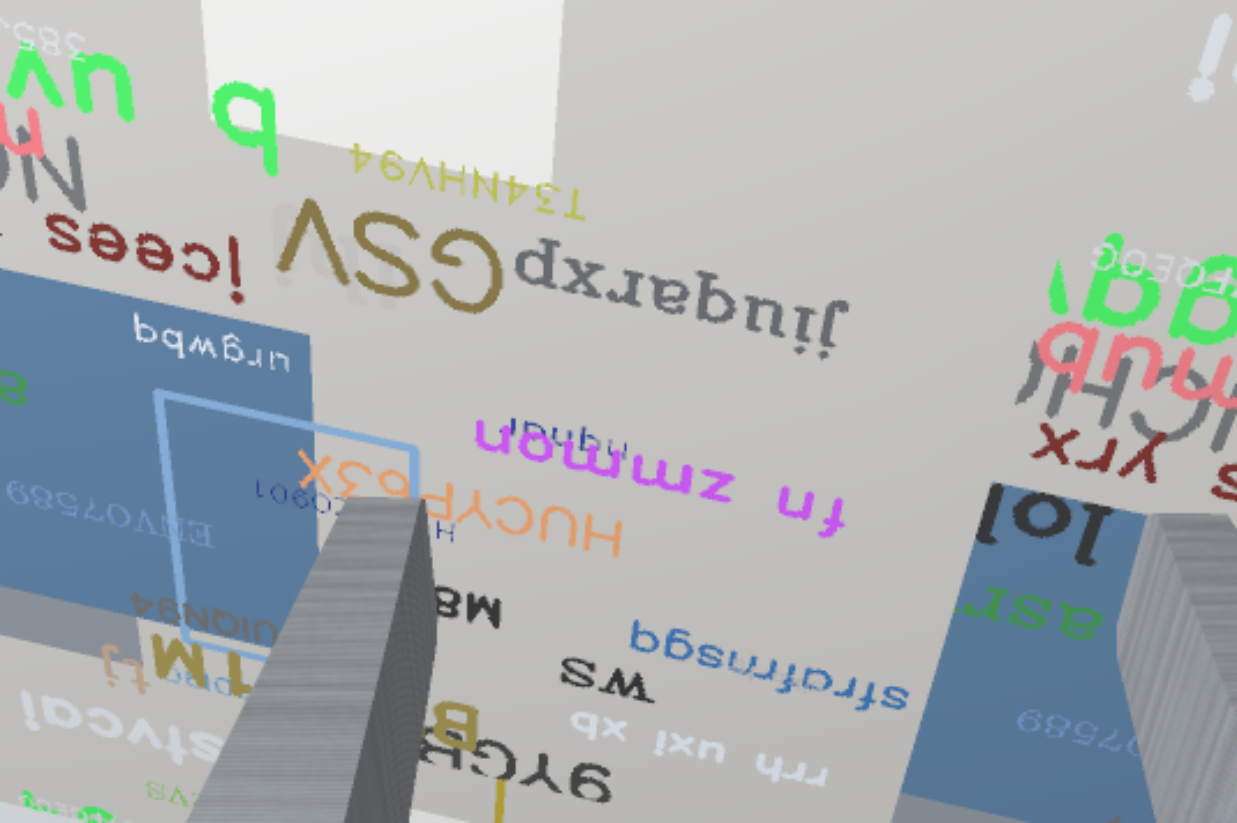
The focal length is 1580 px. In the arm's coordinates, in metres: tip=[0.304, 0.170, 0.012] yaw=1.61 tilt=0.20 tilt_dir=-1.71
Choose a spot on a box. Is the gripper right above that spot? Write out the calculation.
Box: pixel (717, 310)
Where the gripper would land: (838, 330)
Error right in the image ≈ -0.013 m
Error up in the image ≈ 0.001 m
Image right, in the arm's axes = (cos(yaw), sin(yaw)) = (cos(1.61), sin(1.61)) = (-0.039, 0.999)
Image up, in the arm's axes = (-sin(yaw), cos(yaw)) = (-0.999, -0.039)
Move = error right × image right + error up × image up = -0.013 × (-0.039, 0.999) + 0.001 × (-0.999, -0.039) = (0.000, -0.013) m
Goal = tip + move = (0.304, 0.170) + (0.000, -0.013) = (0.304, 0.157) m
Distance to move = √(0.000² + (-0.013)²) = 0.013 m
Lined up (within 0.02 m)? 0.013 < 0.02, so yes
